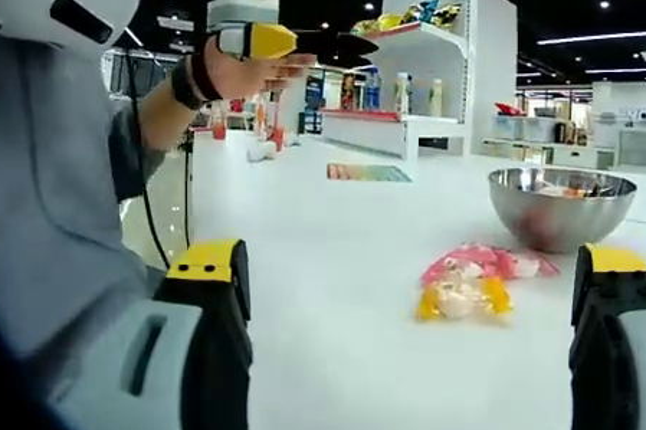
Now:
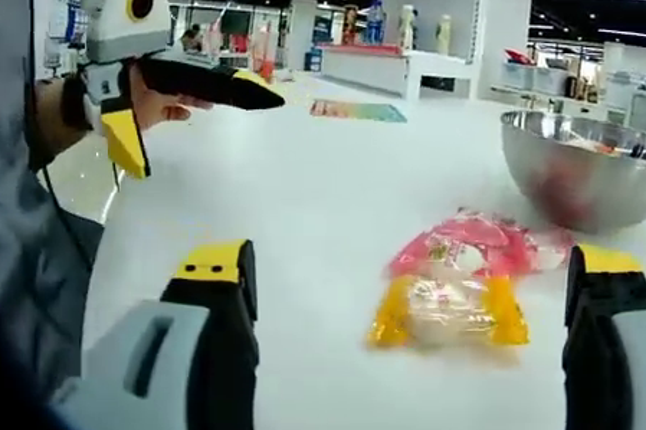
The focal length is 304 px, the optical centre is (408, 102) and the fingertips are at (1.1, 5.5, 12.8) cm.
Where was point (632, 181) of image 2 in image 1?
[585, 215]
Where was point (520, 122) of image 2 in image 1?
[503, 179]
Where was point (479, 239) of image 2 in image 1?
[478, 258]
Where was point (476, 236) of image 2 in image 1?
[476, 256]
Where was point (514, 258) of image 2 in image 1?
[502, 268]
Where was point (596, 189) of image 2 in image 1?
[559, 224]
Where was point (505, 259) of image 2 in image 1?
[496, 269]
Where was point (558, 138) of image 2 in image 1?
[533, 189]
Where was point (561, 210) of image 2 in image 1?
[537, 240]
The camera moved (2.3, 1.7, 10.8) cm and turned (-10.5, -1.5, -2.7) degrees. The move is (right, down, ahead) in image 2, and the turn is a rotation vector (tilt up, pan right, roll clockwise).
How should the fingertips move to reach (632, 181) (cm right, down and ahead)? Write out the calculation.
Match in image 1: (585, 215)
Lens distortion: too large to triangulate
Depth ~ 15.7 cm
Right of the camera ~ 14.9 cm
Down from the camera ~ 5.3 cm
Offset = (right, down, depth) - fingertips = (14.9, 5.3, 15.7) - (1.1, 5.5, 12.8) = (13.8, -0.2, 2.9) cm
Is that point where the fingertips would close? no
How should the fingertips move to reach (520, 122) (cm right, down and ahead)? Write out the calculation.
Match in image 1: (503, 179)
Lens distortion: too large to triangulate
Depth ~ 30.3 cm
Right of the camera ~ 11.7 cm
Down from the camera ~ 2.1 cm
Offset = (right, down, depth) - fingertips = (11.7, 2.1, 30.3) - (1.1, 5.5, 12.8) = (10.6, -3.4, 17.5) cm
Is that point where the fingertips would close? no
